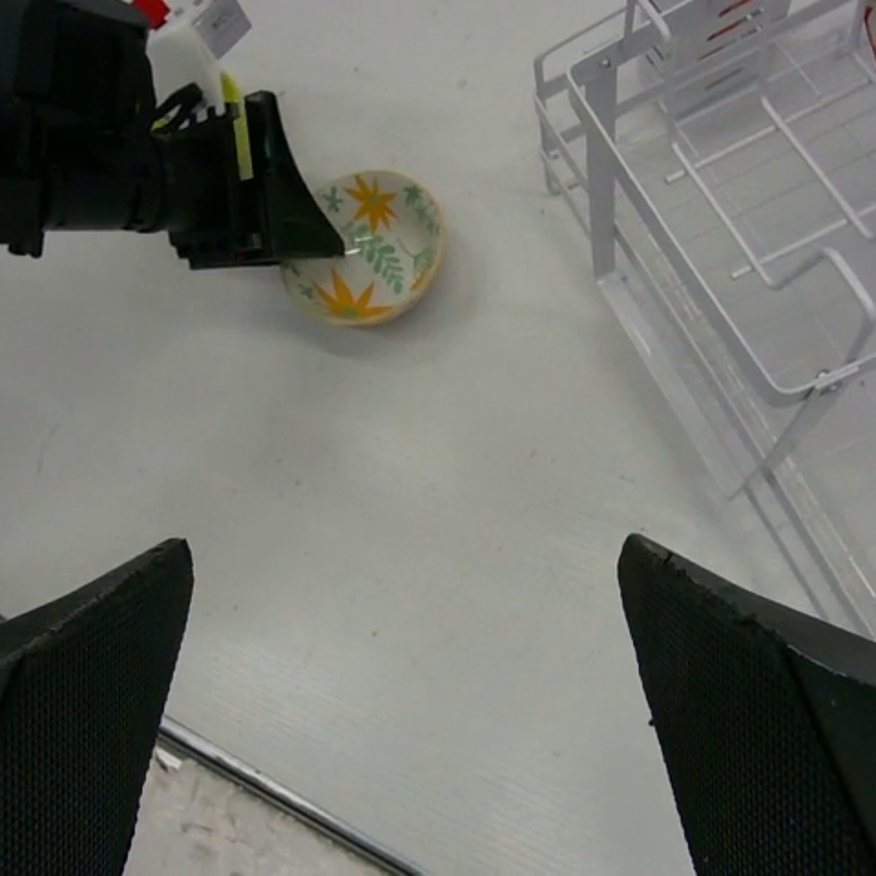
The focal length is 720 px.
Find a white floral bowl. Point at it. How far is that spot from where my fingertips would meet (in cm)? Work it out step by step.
Where the fingertips would meet: pixel (405, 535), depth ≈ 14.9 cm
White floral bowl: pixel (387, 218), depth ≈ 53.4 cm
Forward = object depth − fingertip depth = 53.4 − 14.9 = 38.5 cm
Right of the fingertips ≈ -1.7 cm
Down from the fingertips ≈ -19.0 cm
Total distance = √(forward² + right² + down²) = √(38.5² + (-1.7)² + (-19.0)²) = 43.0 cm
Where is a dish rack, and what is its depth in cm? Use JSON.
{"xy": [782, 227], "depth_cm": 47.8}
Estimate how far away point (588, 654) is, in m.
0.442
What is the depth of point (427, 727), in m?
0.455
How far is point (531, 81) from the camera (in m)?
0.561
